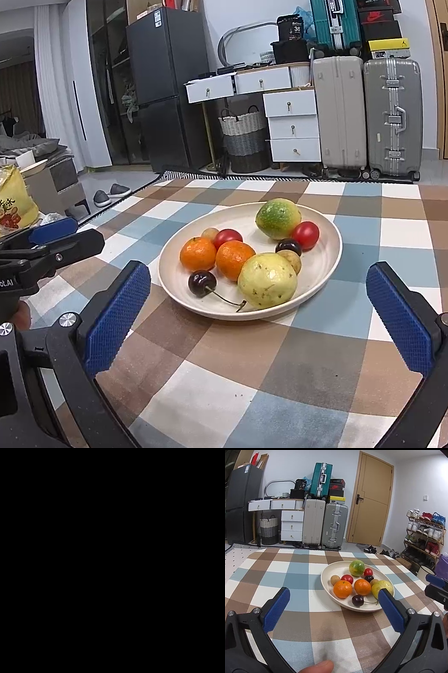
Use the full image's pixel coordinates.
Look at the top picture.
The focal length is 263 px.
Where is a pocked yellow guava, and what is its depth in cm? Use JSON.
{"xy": [268, 280], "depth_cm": 22.0}
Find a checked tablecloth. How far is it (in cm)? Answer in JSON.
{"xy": [439, 237], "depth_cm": 29.6}
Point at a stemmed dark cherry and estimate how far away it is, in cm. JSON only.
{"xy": [201, 283], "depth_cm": 26.5}
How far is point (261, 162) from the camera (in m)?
2.182
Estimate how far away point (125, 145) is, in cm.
287.9
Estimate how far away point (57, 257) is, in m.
0.121
